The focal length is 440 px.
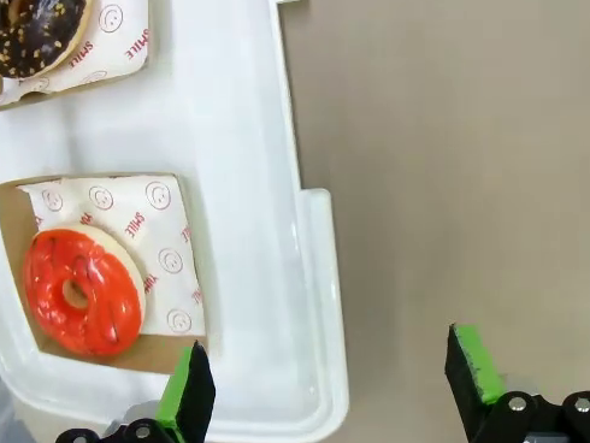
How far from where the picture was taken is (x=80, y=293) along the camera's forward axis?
262mm

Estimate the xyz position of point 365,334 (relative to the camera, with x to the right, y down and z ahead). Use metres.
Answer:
(0.046, 0.074, 0.277)

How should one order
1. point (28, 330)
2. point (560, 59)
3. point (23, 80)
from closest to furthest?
point (560, 59) → point (23, 80) → point (28, 330)

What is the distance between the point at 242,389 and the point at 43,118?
0.760 ft

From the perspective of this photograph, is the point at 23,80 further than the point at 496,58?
Yes

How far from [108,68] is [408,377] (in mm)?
278

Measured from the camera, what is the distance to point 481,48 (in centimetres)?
21.5

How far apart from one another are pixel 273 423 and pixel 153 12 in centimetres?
28.1

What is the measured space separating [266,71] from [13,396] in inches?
15.16

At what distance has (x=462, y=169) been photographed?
23.8cm

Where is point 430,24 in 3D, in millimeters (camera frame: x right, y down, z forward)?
(75, -108, 215)

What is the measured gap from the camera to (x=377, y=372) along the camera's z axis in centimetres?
28.6

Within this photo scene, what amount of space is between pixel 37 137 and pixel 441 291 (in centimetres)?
28.4

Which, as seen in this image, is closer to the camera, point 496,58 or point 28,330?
point 496,58

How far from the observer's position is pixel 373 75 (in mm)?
228

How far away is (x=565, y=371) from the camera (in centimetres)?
27.1

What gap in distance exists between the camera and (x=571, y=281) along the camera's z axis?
25.0 cm

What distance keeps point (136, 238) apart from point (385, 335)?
0.17 m

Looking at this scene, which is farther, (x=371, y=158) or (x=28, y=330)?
(x=28, y=330)

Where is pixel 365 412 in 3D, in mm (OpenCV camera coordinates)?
(52, 140, 298)

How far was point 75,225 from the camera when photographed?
0.26 meters

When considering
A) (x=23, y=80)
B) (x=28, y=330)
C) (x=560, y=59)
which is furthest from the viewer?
(x=28, y=330)

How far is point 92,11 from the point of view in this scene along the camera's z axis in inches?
8.81
